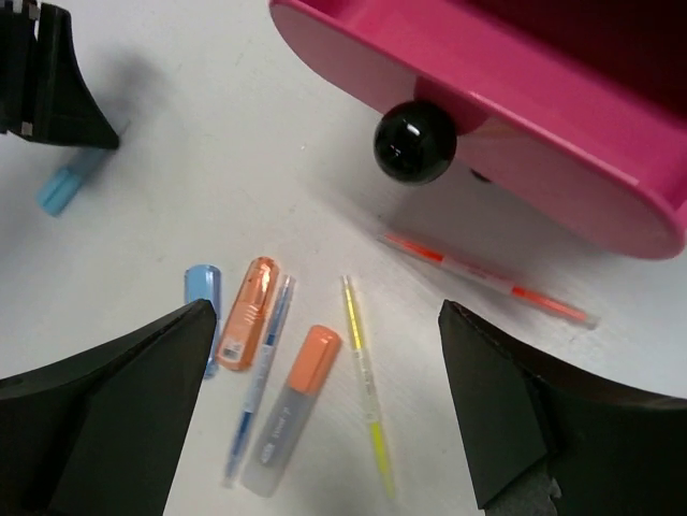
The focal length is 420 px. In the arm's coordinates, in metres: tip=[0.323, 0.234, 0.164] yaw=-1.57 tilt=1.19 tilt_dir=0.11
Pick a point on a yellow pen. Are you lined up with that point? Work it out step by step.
Yellow pen: pixel (364, 371)
Going straight down, the gripper lands at: (390, 349)
Offset right in the image: about -0.017 m
Offset up in the image: about -0.014 m
Image right, in the arm's axes = (cos(yaw), sin(yaw)) = (cos(-1.57), sin(-1.57)) = (0.001, -1.000)
Image up, in the arm's axes = (-sin(yaw), cos(yaw)) = (1.000, 0.001)
Move = offset right * image right + offset up * image up = -0.017 * (0.001, -1.000) + (-0.014) * (1.000, 0.001) = (-0.014, 0.017) m
Goal = tip + move = (0.323, 0.234) + (-0.014, 0.017) = (0.309, 0.251) m
Length of the move = sqrt((-0.014)^2 + 0.017^2) = 0.022 m
Lined up (within 0.02 m)? 0.022 >= 0.02, so no
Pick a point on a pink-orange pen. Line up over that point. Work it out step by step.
Pink-orange pen: pixel (482, 280)
Going straight down, the gripper lands at: (390, 349)
Offset right in the image: about 0.064 m
Offset up in the image: about 0.044 m
Image right, in the arm's axes = (cos(yaw), sin(yaw)) = (cos(-1.57), sin(-1.57)) = (0.001, -1.000)
Image up, in the arm's axes = (-sin(yaw), cos(yaw)) = (1.000, 0.001)
Move = offset right * image right + offset up * image up = 0.064 * (0.001, -1.000) + 0.044 * (1.000, 0.001) = (0.044, -0.064) m
Goal = tip + move = (0.323, 0.234) + (0.044, -0.064) = (0.367, 0.170) m
Length of the move = sqrt(0.044^2 + (-0.064)^2) = 0.078 m
Lined up already (within 0.02 m)? 0.078 >= 0.02, so no
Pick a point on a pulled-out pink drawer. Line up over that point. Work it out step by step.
Pulled-out pink drawer: pixel (515, 117)
Going straight down, the gripper lands at: (390, 349)
Offset right in the image: about 0.066 m
Offset up in the image: about 0.051 m
Image right, in the arm's axes = (cos(yaw), sin(yaw)) = (cos(-1.57), sin(-1.57)) = (0.001, -1.000)
Image up, in the arm's axes = (-sin(yaw), cos(yaw)) = (1.000, 0.001)
Move = offset right * image right + offset up * image up = 0.066 * (0.001, -1.000) + 0.051 * (1.000, 0.001) = (0.051, -0.066) m
Goal = tip + move = (0.323, 0.234) + (0.051, -0.066) = (0.374, 0.168) m
Length of the move = sqrt(0.051^2 + (-0.066)^2) = 0.083 m
Lined up already (within 0.02 m)? 0.083 >= 0.02, so no
